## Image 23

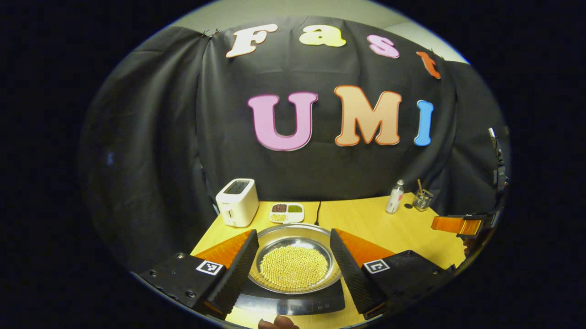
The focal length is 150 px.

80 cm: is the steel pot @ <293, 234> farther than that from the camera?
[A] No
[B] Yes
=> [A] No
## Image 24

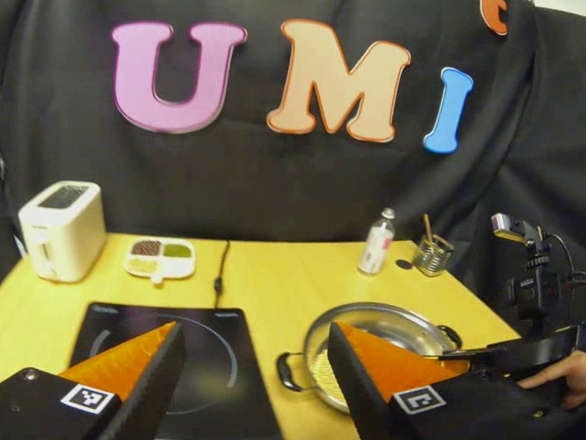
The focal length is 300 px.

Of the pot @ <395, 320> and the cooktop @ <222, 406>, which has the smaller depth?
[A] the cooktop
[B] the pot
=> [A] the cooktop
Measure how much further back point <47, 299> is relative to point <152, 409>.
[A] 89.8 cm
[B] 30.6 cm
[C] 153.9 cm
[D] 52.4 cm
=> [B] 30.6 cm
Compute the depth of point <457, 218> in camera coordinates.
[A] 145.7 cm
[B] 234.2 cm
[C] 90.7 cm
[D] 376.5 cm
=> [C] 90.7 cm
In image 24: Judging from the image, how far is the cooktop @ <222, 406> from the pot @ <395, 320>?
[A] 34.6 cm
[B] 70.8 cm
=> [A] 34.6 cm
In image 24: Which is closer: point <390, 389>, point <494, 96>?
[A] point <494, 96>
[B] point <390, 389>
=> [B] point <390, 389>
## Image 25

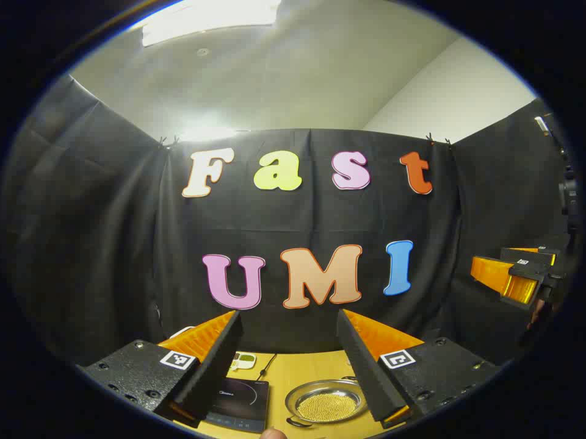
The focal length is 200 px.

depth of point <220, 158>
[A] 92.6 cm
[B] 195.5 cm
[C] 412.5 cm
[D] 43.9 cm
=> [A] 92.6 cm
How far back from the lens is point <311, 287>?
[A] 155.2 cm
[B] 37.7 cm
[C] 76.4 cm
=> [C] 76.4 cm
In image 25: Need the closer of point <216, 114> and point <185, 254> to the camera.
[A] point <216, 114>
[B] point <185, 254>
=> [B] point <185, 254>
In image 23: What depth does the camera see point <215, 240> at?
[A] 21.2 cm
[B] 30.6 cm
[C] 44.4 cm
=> [C] 44.4 cm
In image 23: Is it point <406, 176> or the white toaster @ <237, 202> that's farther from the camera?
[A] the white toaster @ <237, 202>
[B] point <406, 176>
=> [B] point <406, 176>
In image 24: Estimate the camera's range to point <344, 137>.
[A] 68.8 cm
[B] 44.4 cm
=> [A] 68.8 cm
